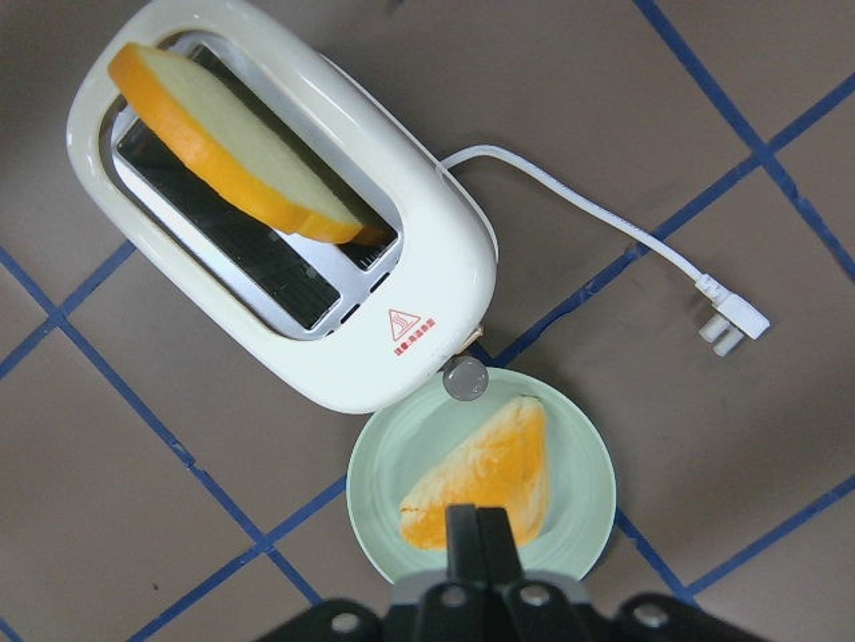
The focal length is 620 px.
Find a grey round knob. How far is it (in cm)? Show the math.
Pixel: (464, 373)
Endpoints: (442, 378), (488, 378)
Size in the image = 488 - 442 = 46 px
Physical size ≈ 2.4 cm
Distance from the camera = focal length * physical size / size in the image = 620 * 2.4 / 46 = 32.3 cm
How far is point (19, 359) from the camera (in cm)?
49.3
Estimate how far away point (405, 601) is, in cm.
12.3
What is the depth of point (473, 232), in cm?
29.8
